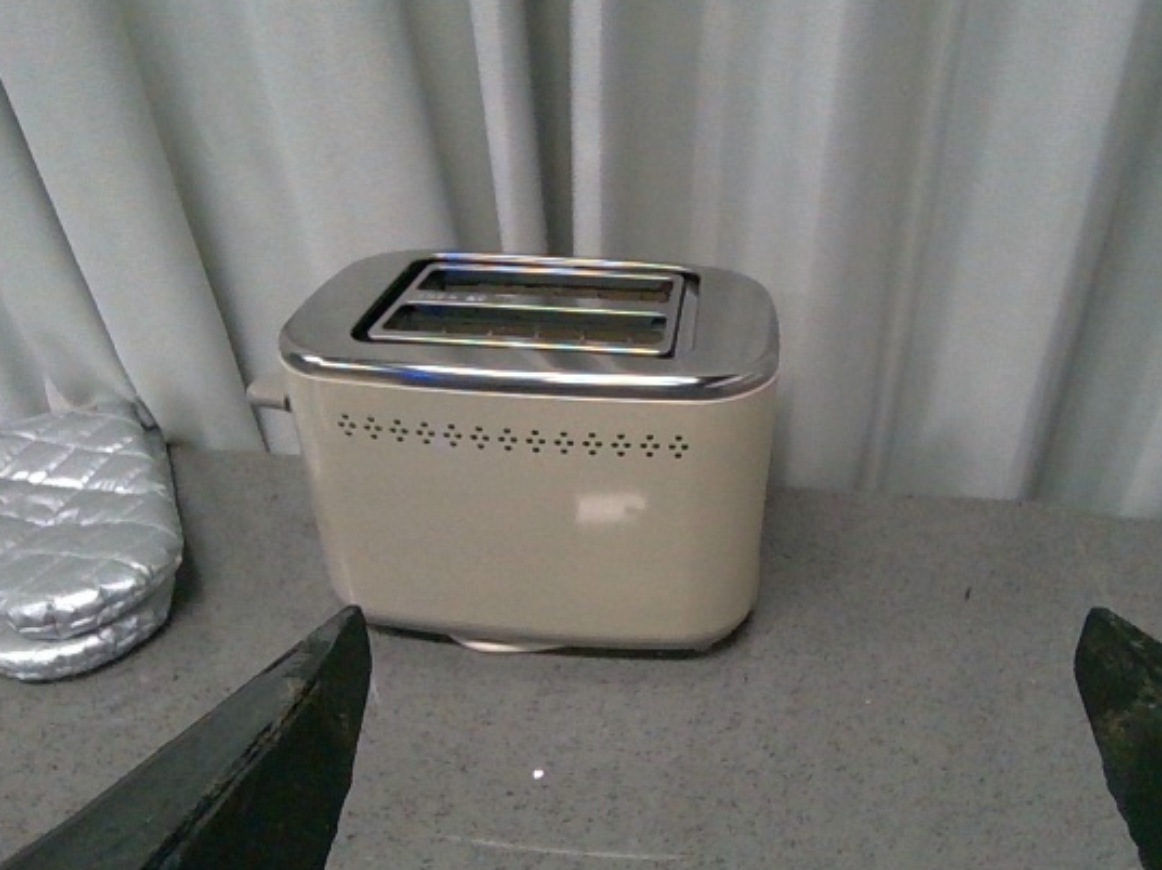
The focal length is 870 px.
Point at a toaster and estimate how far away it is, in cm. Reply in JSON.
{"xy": [535, 436], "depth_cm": 40.2}
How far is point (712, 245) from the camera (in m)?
0.607
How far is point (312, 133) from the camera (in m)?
0.529
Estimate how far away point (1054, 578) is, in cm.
54.4
